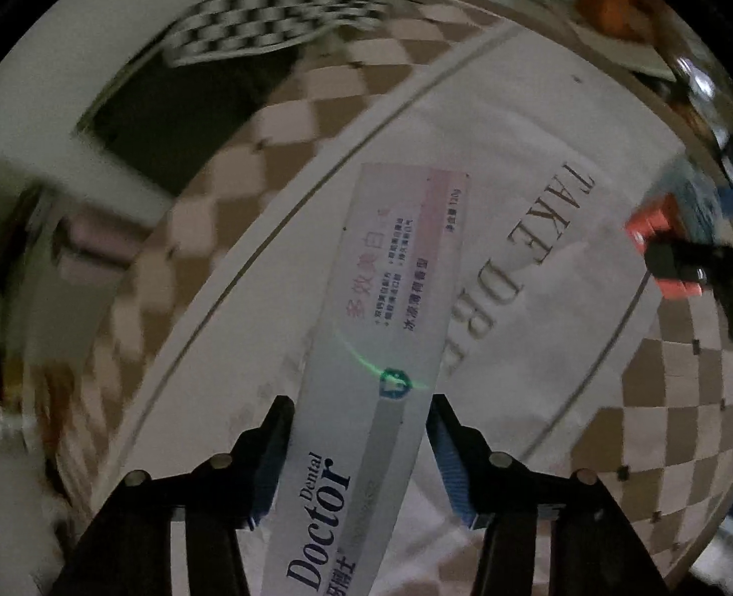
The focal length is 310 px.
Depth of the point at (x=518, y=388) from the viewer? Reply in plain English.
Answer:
It's about 18.6 cm away.
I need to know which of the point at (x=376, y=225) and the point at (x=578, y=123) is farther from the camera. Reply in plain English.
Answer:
The point at (x=578, y=123) is farther.
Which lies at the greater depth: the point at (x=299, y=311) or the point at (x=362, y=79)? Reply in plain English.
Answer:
Farther: the point at (x=362, y=79)
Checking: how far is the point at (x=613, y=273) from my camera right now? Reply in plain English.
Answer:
Its depth is about 18.6 cm.
